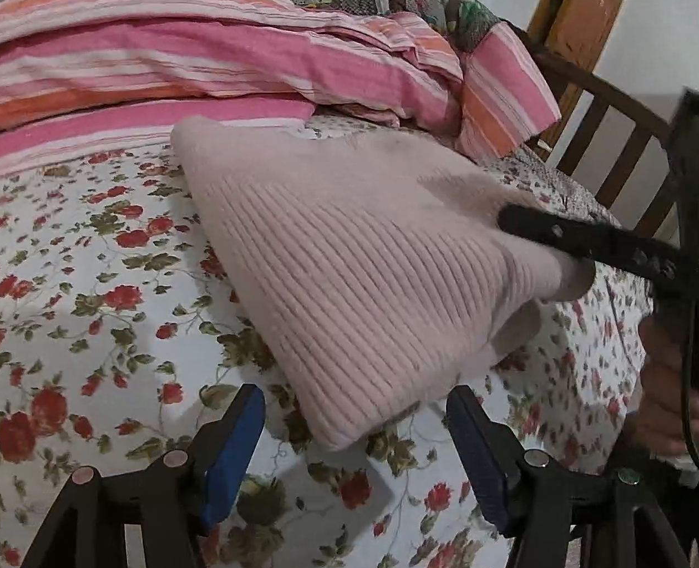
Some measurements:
The point at (561, 418) closer than the point at (375, 15)?
(A) Yes (B) No
Answer:
(A) Yes
camera to the point at (181, 54) longer than camera to the point at (71, 259)?
(A) Yes (B) No
Answer:
(A) Yes
Report the point-to-point distance between the point at (375, 15) and the point at (72, 398).
(A) 12.9 in (B) 27.4 in (C) 58.3 in (D) 6.1 in
Answer:
(B) 27.4 in
Estimate the distance from the camera to the point at (607, 327).
(A) 50.4 in (B) 11.7 in (C) 19.0 in (D) 31.0 in
Answer:
(B) 11.7 in
